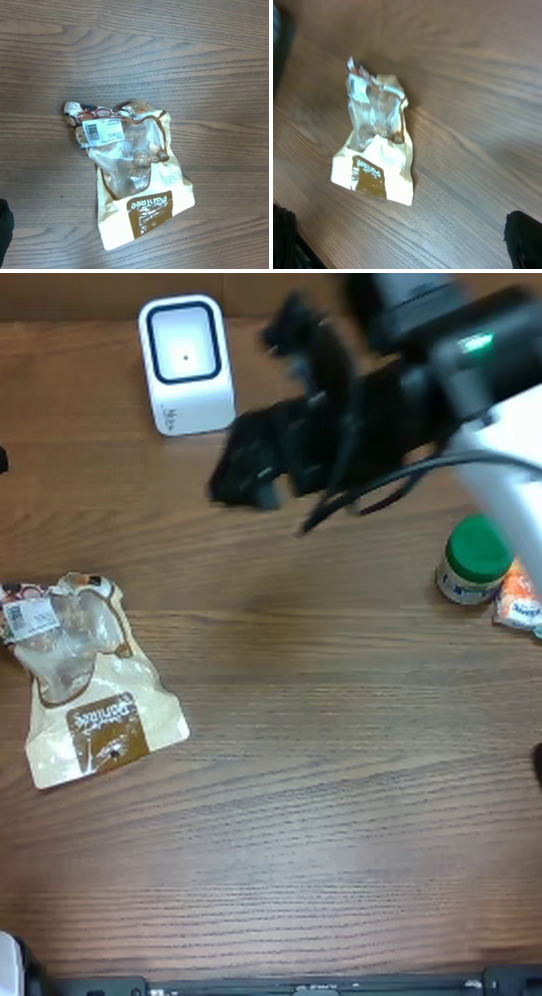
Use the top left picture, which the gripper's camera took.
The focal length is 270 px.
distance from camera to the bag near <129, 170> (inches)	14.8
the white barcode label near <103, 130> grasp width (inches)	1.9
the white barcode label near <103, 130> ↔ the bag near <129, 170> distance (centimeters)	7.1
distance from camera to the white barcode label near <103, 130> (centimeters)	34.9
